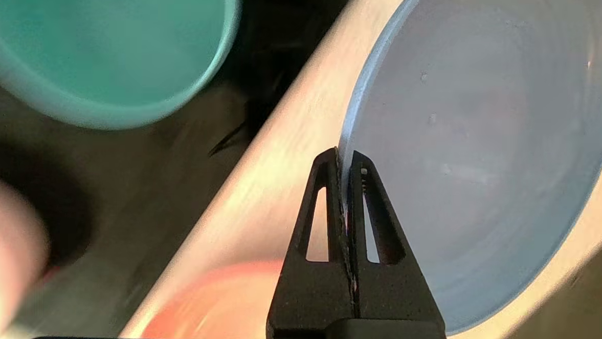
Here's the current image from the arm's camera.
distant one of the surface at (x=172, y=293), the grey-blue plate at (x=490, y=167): The surface at (x=172, y=293)
